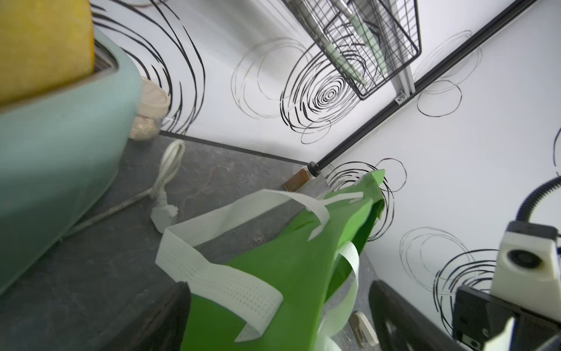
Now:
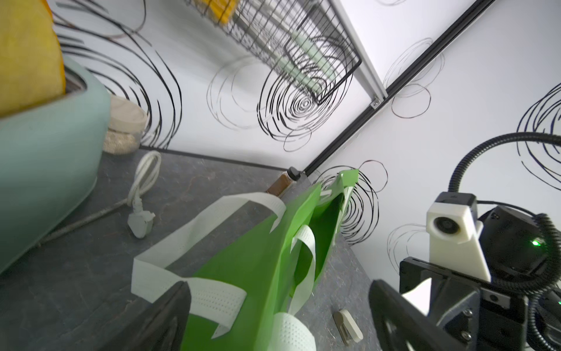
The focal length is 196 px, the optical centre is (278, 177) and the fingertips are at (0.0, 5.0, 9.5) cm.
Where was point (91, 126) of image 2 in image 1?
[121, 110]
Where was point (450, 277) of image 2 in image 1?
[523, 315]
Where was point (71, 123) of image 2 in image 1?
[102, 108]
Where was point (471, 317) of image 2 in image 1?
out of view
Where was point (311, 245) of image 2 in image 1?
[356, 264]
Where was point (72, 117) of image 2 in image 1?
[102, 100]
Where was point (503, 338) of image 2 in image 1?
out of view
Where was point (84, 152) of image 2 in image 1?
[110, 138]
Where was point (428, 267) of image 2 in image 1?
[491, 300]
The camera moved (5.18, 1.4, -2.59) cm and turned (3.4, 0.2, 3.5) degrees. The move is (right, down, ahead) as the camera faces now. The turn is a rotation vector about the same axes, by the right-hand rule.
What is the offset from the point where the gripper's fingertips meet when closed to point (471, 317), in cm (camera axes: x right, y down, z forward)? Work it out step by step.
Match in image 1: out of view, so can't triangulate
Depth ≈ 18.4 cm
Right of the camera ≈ 18.2 cm
Down from the camera ≈ 12.3 cm
Offset = (right, down, depth) - fingertips = (18.2, 12.3, 18.4) - (0.0, 5.0, 9.5) = (18.2, 7.3, 8.9) cm
Would the fingertips close on that exact spot? no
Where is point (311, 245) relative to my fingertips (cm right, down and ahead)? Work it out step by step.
Match in image 1: (356, 264)
Lens distortion: small
Without the rotation = (356, 264) rotated by (-3.4, -0.2, -3.5) degrees = (363, 273)
Shift in x = 363 - 311 = 52 px
Pixels from centre = 363 - 278 = 85 px
Depth = (focal length × move right - pixels from centre × move ahead) / shift = (196 × 5.18 - 85 × (-2.59)) / 52 = (1015.28 - (-220.15)) / 52 = 1235.43 / 52 = 23.8 cm
Right of the camera ≈ 4.1 cm
Down from the camera ≈ 7.7 cm
Offset = (right, down, depth) - fingertips = (4.1, 7.7, 23.8) - (0.0, 5.0, 9.5) = (4.1, 2.7, 14.3) cm
Would the fingertips close on that exact spot? no
